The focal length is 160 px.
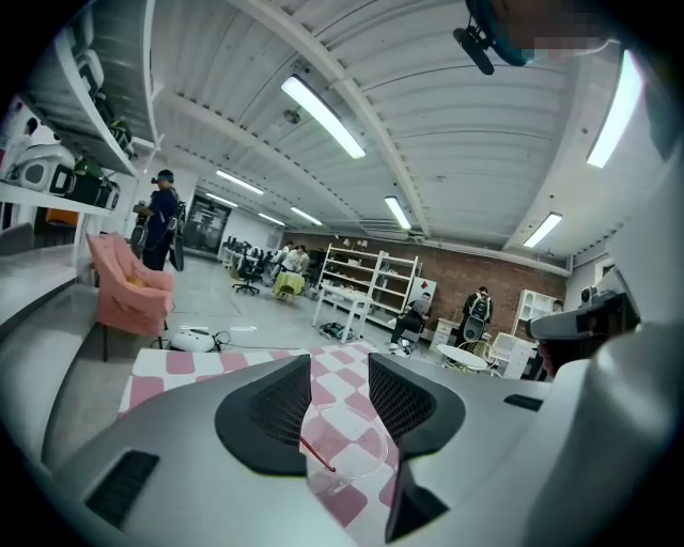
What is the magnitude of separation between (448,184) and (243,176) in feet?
16.317

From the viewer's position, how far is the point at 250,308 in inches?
105.27

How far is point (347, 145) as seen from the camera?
1.614 m

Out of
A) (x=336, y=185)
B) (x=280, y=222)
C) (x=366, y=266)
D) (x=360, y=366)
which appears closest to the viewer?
(x=360, y=366)

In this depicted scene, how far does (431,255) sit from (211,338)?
15.457 ft

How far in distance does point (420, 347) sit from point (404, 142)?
3.865 m

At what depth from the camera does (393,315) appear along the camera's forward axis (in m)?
4.294

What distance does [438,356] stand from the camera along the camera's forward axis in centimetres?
295.3

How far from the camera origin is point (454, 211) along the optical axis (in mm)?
2670

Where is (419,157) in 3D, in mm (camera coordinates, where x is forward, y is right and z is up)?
(1813, 1079, 1621)

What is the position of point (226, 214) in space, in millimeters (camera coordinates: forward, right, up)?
(5022, -4258, 2240)

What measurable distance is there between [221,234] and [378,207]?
548.9 centimetres

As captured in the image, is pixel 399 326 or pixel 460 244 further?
pixel 460 244

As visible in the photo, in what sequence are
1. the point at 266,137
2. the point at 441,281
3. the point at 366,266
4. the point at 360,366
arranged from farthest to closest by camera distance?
the point at 366,266
the point at 441,281
the point at 266,137
the point at 360,366

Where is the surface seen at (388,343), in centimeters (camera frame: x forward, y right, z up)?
(305.9, 95.7, -140.2)

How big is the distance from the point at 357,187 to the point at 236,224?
450.7 centimetres

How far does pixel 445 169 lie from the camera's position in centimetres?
181.9

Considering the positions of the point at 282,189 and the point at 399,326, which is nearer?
the point at 399,326

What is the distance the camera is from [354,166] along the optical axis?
97.99 inches

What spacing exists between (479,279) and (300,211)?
16.998 feet

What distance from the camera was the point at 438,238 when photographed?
396.0cm

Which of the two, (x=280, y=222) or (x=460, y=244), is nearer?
(x=460, y=244)

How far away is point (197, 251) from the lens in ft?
14.963
